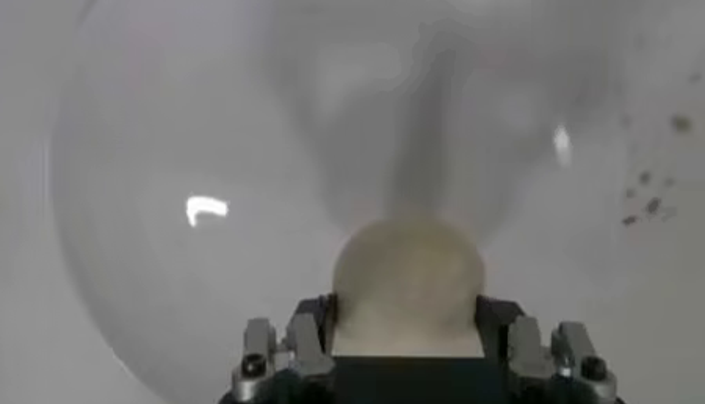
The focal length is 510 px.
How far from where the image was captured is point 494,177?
11.36 inches

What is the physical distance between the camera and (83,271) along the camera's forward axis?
0.913 ft

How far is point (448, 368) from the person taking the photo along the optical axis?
0.163m

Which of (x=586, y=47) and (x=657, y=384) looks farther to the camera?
(x=657, y=384)

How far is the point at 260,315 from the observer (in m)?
0.294

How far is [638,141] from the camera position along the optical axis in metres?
0.290

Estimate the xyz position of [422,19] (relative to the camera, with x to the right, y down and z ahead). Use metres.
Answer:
(0.037, -0.097, 0.268)

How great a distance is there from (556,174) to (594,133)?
0.103 feet

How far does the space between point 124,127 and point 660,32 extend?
11.81 inches

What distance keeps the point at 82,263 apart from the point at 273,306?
0.102m

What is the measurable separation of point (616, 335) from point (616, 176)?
10.3cm

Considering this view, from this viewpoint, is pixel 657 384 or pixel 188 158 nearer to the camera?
pixel 188 158

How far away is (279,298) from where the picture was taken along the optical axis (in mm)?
293

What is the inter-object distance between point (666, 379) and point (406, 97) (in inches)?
9.89

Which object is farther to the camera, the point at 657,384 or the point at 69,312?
the point at 657,384

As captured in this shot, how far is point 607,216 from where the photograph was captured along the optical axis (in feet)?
0.978

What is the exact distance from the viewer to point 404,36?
0.885 feet

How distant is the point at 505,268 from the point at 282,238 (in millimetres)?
130

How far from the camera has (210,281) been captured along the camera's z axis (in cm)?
28.8

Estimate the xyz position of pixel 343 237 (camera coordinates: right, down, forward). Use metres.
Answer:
(-0.004, 0.019, 0.289)

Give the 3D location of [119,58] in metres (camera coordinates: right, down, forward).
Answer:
(-0.112, -0.070, 0.252)
